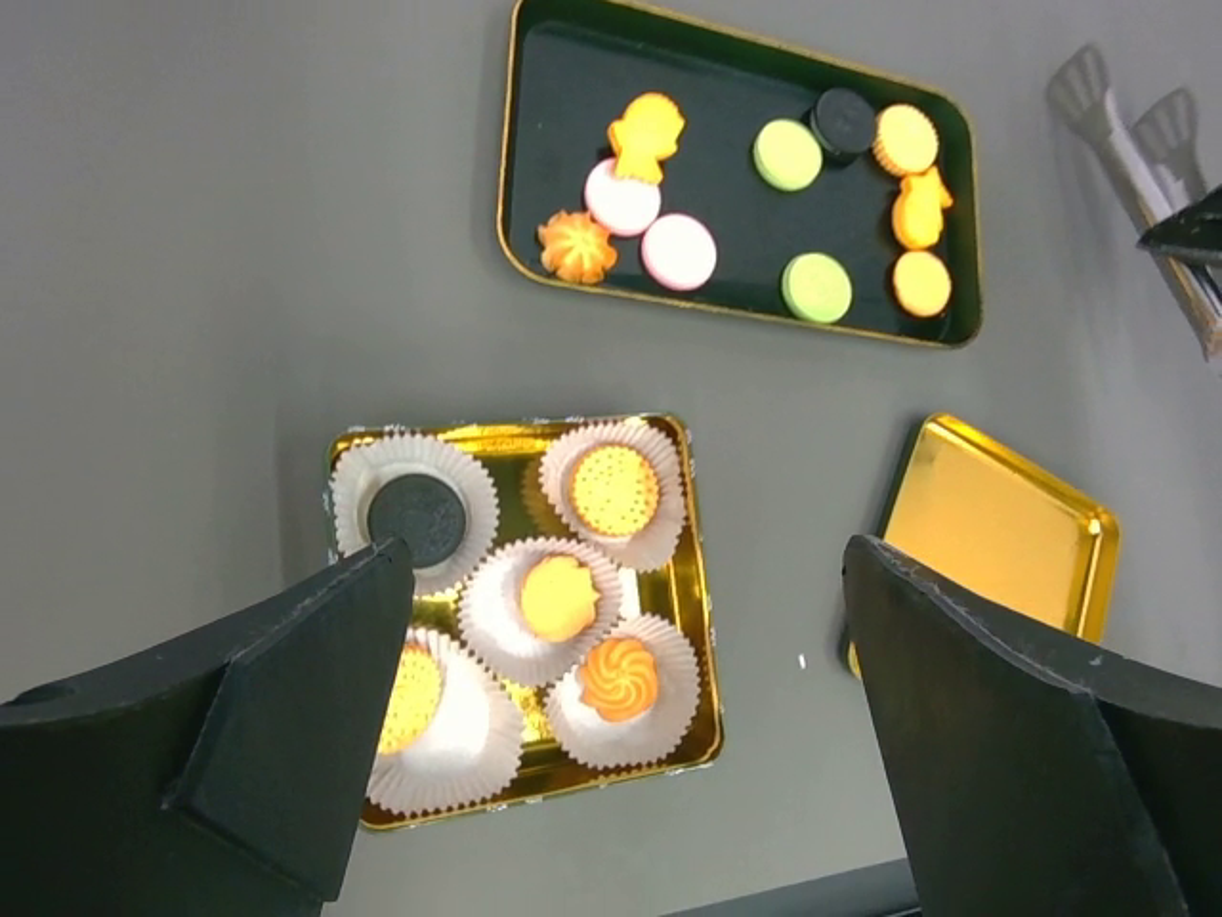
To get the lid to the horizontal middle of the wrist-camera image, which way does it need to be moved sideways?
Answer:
left
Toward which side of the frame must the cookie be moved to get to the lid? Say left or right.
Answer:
right
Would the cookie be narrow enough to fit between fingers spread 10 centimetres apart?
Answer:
yes
